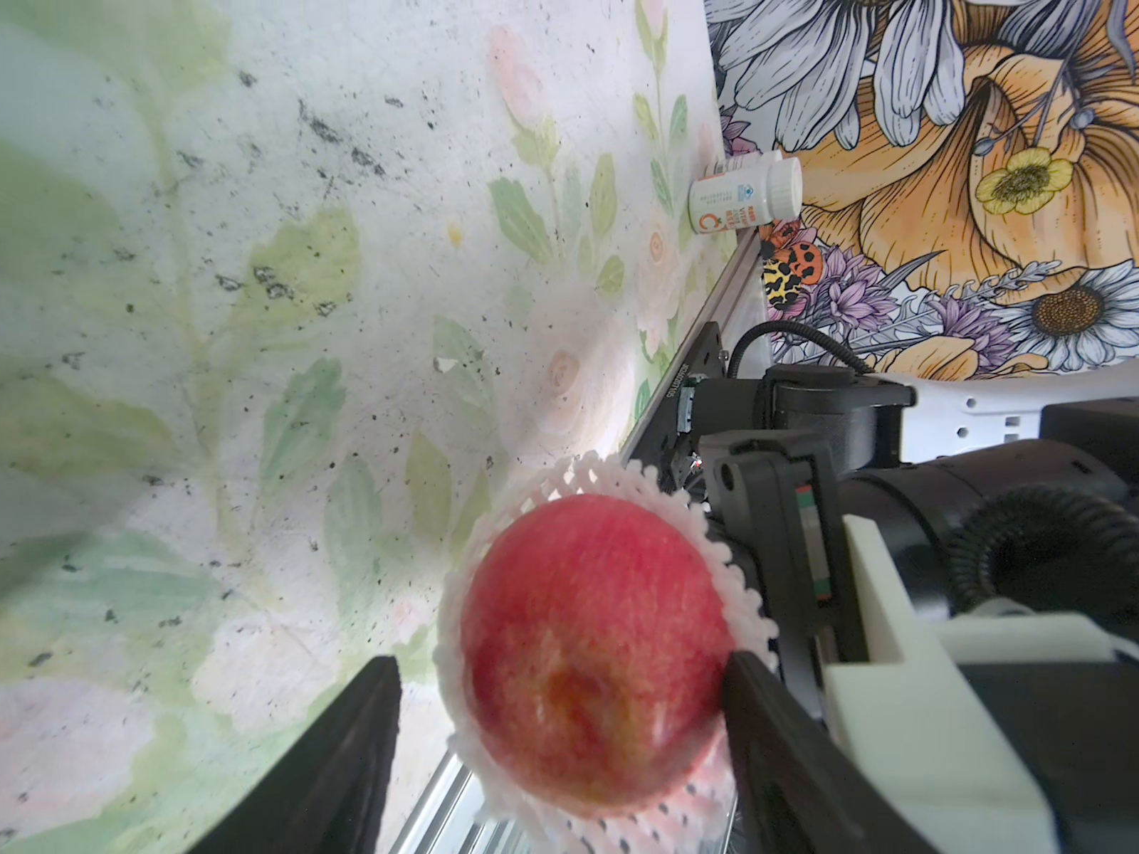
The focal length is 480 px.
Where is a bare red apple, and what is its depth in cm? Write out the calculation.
Pixel: (598, 645)
Opposite edges: (461, 631), (721, 679)
Size in pixels = √((721 - 461)² + (679 - 631)²) = 264 px
Actual size ≈ 4.9 cm
Distance from the camera = focal length · actual size / size in pixels = 480 · 4.9 / 264 = 8.9 cm
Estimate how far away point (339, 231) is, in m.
0.16
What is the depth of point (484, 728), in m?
0.09
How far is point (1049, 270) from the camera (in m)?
0.48
